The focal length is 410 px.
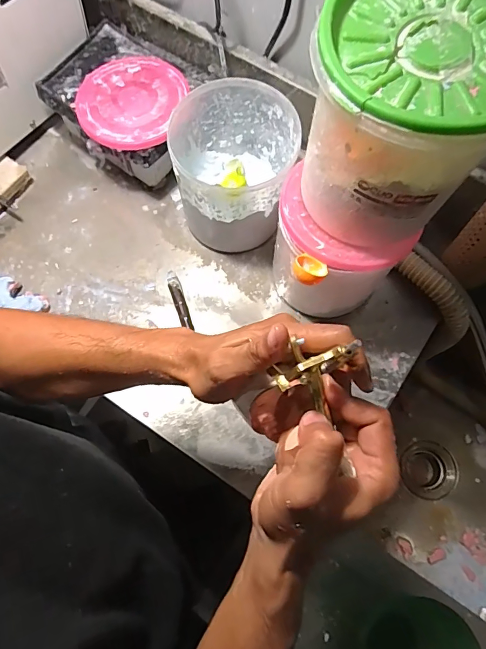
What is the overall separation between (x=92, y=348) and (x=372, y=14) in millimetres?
333

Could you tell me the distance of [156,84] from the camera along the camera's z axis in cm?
59.3

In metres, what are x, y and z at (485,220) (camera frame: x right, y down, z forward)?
(0.285, -0.119, 0.512)

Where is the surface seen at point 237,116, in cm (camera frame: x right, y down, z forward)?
(-1.0, -27.3, 57.0)

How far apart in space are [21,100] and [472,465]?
100.3 centimetres

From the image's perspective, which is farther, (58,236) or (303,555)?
(58,236)

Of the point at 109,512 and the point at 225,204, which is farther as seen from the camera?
the point at 225,204

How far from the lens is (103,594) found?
0.316 metres

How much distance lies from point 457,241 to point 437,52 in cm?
30.8

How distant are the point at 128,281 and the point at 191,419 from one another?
22.5 centimetres

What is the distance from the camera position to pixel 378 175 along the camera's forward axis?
349 mm

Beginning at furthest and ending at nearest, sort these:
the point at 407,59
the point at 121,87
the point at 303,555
the point at 121,87
the point at 407,59
the point at 303,555

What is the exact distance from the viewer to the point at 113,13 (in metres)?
0.669

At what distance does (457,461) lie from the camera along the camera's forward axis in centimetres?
81.8

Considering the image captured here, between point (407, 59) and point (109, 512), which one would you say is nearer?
point (407, 59)

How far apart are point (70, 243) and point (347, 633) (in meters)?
0.632

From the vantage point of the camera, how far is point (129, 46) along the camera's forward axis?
0.622 meters

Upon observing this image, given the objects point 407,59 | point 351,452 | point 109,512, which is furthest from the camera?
point 109,512

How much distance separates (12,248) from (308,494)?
58.6 cm

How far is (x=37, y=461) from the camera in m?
0.298

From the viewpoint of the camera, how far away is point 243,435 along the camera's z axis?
0.530 meters

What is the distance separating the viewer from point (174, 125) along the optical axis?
52.7 cm

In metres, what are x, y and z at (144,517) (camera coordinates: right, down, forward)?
(-0.106, 0.208, 0.415)
